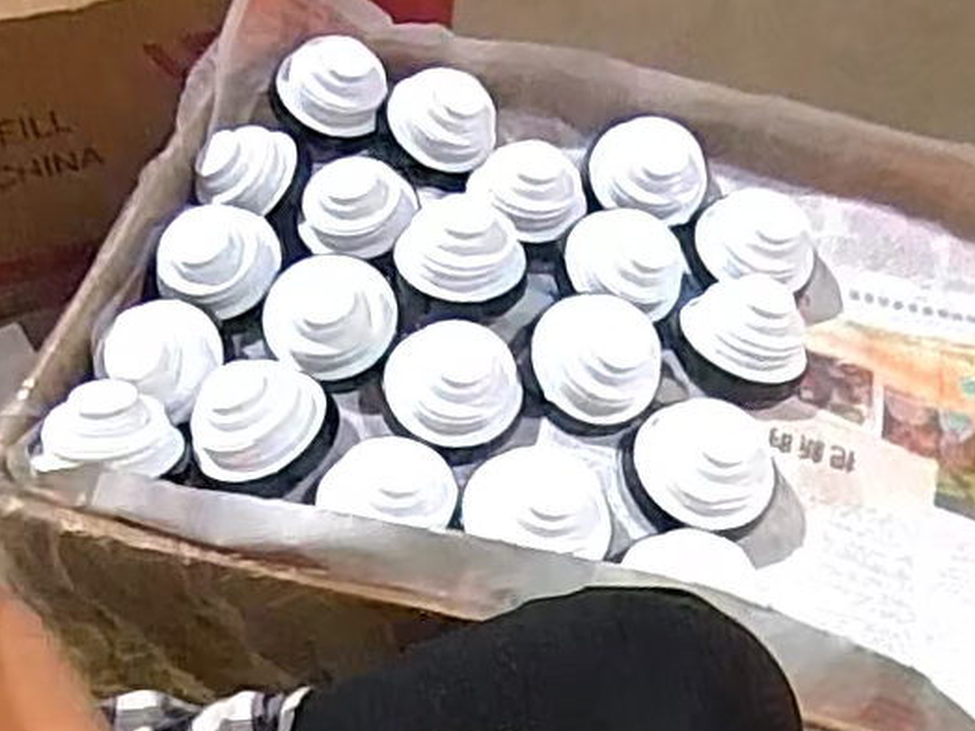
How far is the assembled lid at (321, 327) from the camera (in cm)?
68.9
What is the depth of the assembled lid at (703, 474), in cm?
64.5
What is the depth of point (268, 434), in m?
0.632
